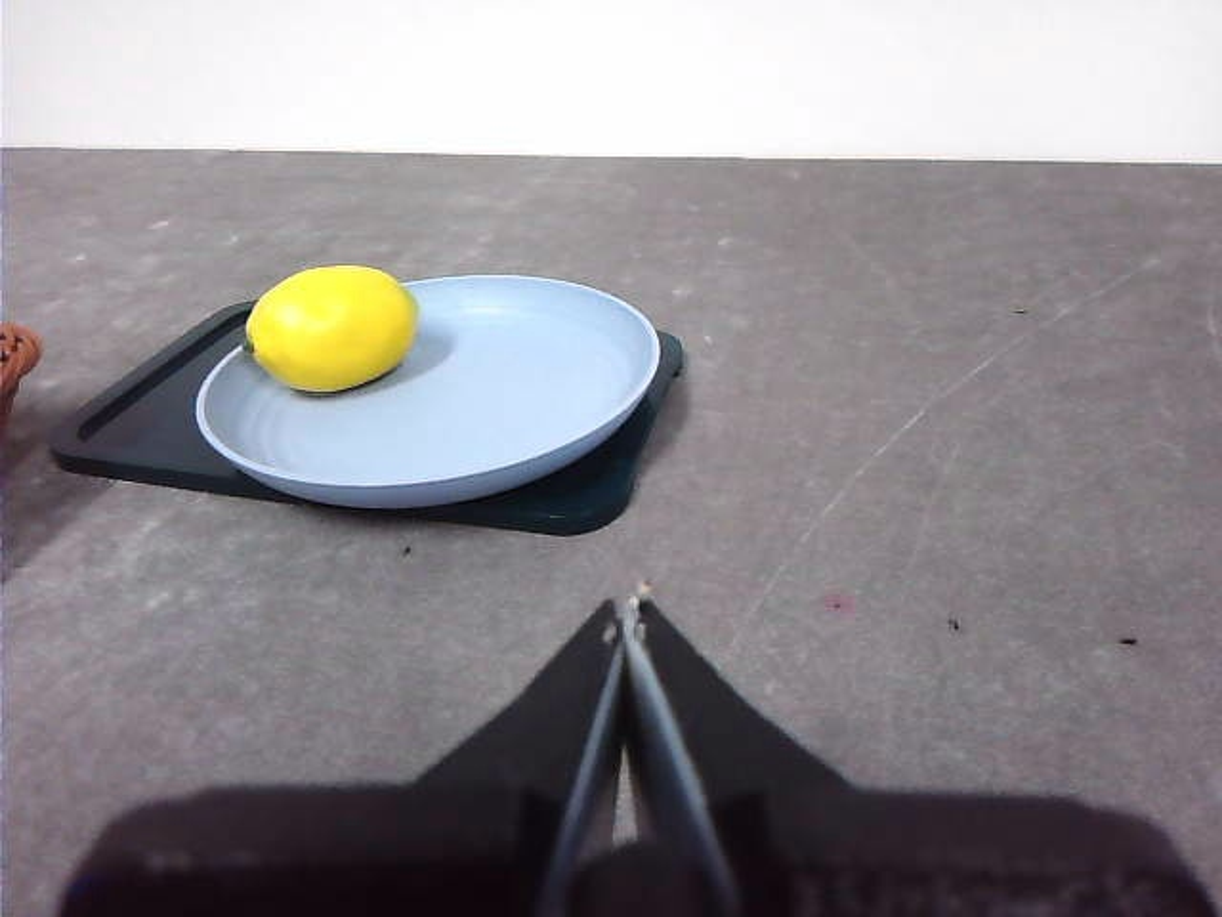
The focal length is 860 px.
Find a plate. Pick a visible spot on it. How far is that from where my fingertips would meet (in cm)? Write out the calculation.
Where the fingertips would meet: at (633, 662), depth ≈ 12.3 cm
Plate: at (524, 371), depth ≈ 41.9 cm
Forward = object depth - fingertip depth = 41.9 - 12.3 = 29.6 cm
Right of the fingertips ≈ -5.1 cm
Down from the fingertips ≈ -7.1 cm
Straight-line distance = sqrt(forward^2 + right^2 + down^2) = sqrt(29.6^2 + (-5.1)^2 + (-7.1)^2) = 30.9 cm
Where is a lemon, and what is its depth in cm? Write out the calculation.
Pixel: (329, 329)
Edges: (332, 266), (332, 390)
Span in pixels = 390 - 266 = 124 px
Real span ≈ 5.7 cm
Depth = focal length * real span / span in pixels = 860 * 5.7 / 124 = 39.5 cm
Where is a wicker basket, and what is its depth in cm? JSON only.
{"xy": [20, 342], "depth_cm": 35.1}
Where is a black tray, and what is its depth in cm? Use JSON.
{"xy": [134, 434], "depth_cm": 39.6}
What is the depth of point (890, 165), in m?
0.698
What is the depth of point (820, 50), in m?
0.686
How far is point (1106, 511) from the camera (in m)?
0.327
